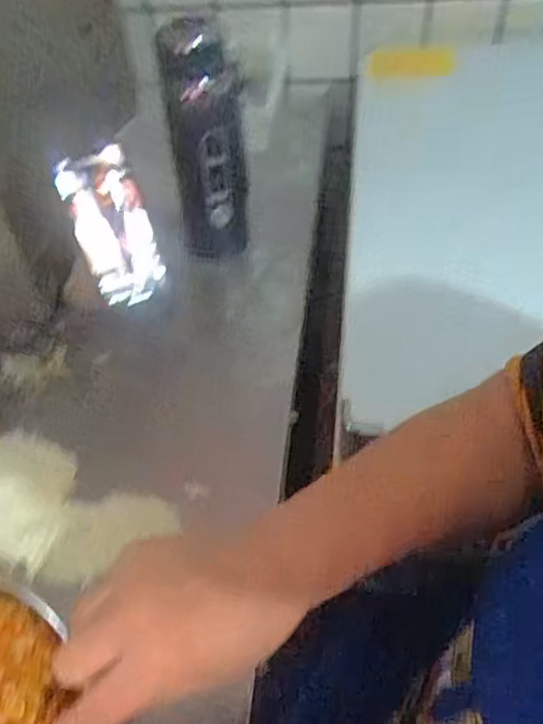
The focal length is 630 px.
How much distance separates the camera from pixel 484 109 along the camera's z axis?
932mm

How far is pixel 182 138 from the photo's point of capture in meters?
0.649

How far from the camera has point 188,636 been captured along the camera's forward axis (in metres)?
0.273

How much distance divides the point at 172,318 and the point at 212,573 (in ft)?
1.289

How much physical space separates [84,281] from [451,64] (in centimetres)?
51.5

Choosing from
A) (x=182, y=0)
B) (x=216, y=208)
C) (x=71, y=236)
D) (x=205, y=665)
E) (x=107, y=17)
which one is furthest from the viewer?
(x=182, y=0)

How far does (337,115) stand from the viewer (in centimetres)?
97.8

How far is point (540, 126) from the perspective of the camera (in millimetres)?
968

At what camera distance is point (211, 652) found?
0.905ft

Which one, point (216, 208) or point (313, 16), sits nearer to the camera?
point (216, 208)

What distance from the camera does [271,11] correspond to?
3.140 ft

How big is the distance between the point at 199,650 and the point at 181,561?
44 mm

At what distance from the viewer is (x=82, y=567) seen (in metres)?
0.464

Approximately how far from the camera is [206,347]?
0.660m

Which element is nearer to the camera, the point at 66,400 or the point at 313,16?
the point at 66,400

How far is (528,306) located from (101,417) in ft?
2.952

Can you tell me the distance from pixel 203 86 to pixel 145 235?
0.474 ft

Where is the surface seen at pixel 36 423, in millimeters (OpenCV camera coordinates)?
(-242, 65, 633)

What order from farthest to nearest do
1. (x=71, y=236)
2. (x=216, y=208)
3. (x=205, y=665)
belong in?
1. (x=216, y=208)
2. (x=71, y=236)
3. (x=205, y=665)

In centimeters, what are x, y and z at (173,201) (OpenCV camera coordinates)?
(-11.0, -17.0, 73.1)

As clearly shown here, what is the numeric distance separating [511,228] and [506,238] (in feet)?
0.058

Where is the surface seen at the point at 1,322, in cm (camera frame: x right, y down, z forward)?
(-28.9, -3.9, 67.7)

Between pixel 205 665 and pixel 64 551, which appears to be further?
pixel 64 551
